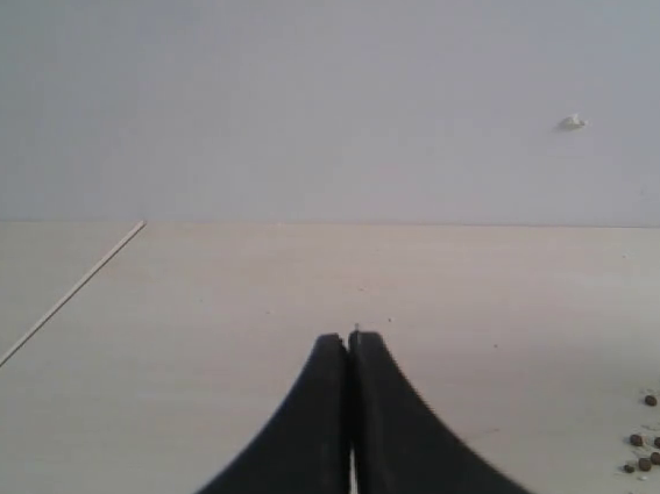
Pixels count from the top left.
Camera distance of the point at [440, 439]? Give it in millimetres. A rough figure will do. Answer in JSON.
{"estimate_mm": 78}
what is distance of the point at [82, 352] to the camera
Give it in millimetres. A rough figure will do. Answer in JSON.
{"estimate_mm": 515}
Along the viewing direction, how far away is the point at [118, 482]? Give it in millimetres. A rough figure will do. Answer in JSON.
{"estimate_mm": 382}
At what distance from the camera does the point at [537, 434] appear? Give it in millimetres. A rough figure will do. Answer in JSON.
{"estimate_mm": 393}
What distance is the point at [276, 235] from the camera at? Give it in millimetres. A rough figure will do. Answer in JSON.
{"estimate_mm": 710}
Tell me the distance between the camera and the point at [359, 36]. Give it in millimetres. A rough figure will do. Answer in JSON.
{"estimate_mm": 593}
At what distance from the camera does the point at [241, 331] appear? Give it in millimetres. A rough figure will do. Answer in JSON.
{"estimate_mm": 526}
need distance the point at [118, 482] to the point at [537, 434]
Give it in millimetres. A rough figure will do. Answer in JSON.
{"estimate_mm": 278}
